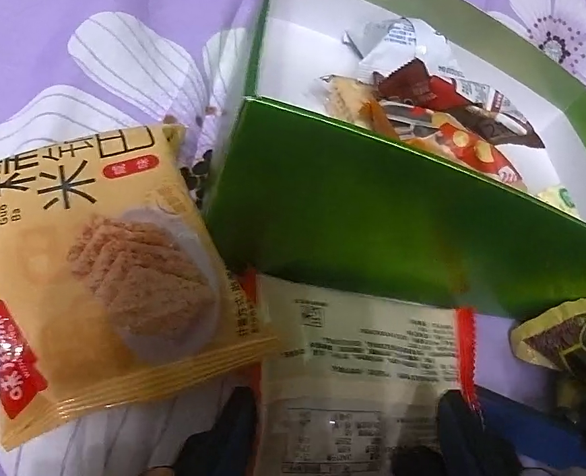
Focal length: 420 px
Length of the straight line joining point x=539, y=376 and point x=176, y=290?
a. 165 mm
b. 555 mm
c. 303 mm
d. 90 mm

a. 165 mm

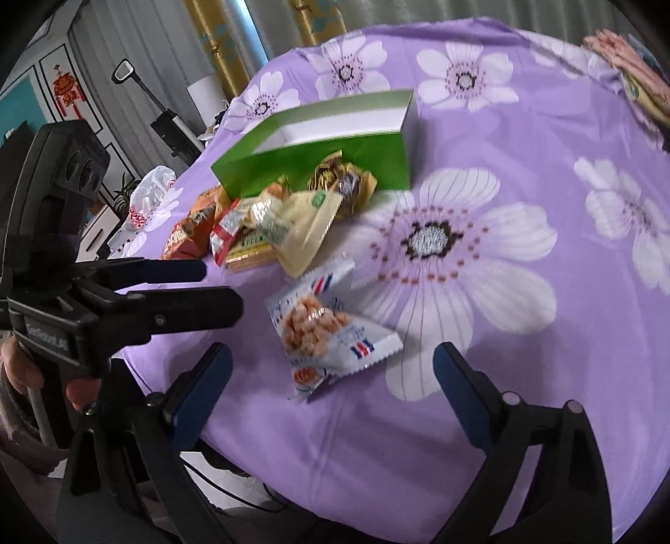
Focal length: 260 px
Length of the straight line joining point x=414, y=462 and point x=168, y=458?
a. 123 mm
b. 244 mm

a. 123 mm

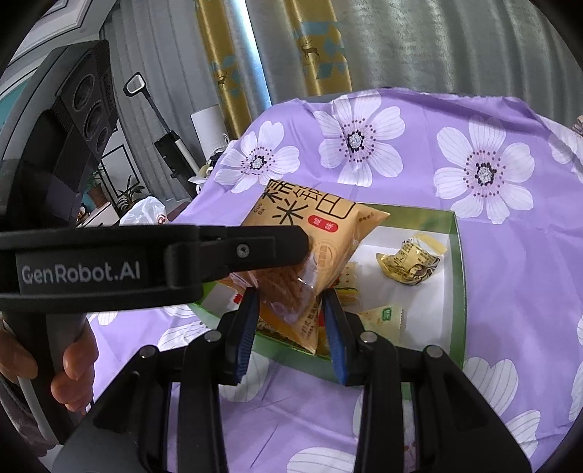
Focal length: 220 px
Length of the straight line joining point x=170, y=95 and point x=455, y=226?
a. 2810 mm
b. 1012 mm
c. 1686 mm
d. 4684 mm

c. 1686 mm

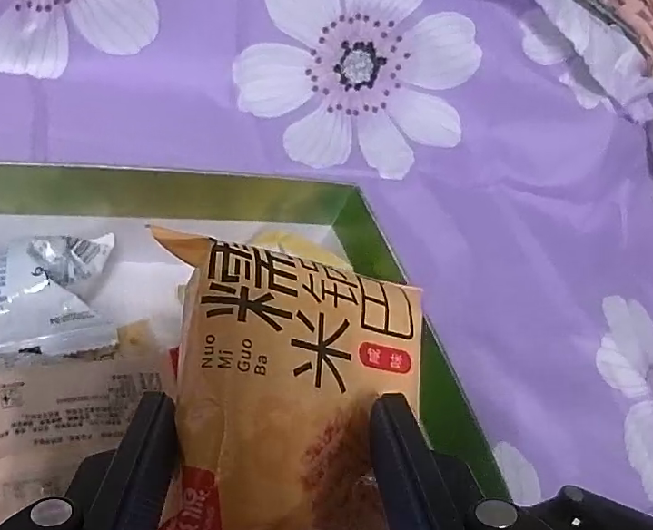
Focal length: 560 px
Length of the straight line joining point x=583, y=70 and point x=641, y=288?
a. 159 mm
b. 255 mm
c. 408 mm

b. 255 mm

